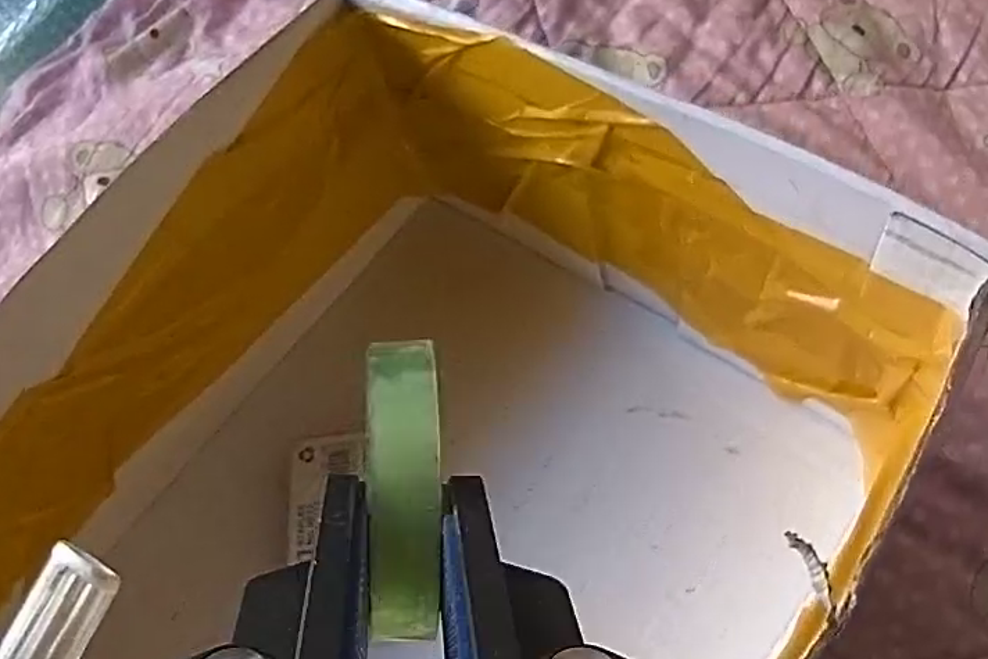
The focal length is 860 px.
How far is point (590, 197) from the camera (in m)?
0.277
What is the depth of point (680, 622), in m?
0.251
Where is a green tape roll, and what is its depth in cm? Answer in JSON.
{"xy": [398, 371], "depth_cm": 12.7}
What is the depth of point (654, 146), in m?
0.231
